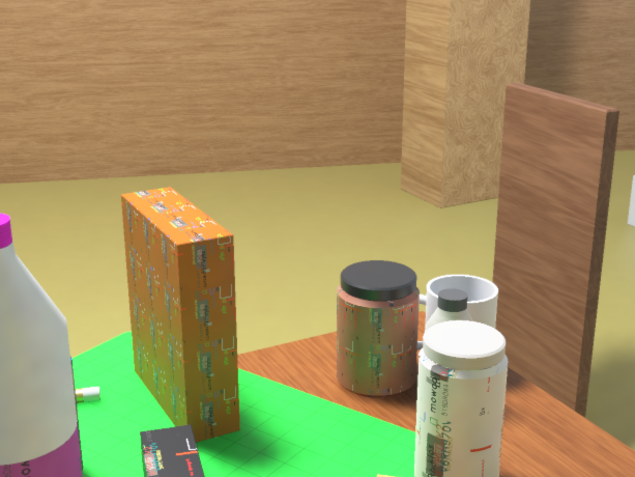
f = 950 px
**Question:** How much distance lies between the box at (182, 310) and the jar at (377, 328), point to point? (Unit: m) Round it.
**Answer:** approx. 0.22 metres

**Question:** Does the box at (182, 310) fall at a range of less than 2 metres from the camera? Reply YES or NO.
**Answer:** YES

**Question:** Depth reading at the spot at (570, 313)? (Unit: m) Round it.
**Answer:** approx. 2.09 metres

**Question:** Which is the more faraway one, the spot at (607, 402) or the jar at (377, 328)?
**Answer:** the spot at (607, 402)

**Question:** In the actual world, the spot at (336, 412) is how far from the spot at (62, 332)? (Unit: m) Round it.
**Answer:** approx. 0.41 metres

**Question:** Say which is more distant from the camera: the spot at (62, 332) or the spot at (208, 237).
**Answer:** the spot at (208, 237)

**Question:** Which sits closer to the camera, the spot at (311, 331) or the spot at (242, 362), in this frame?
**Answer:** the spot at (242, 362)

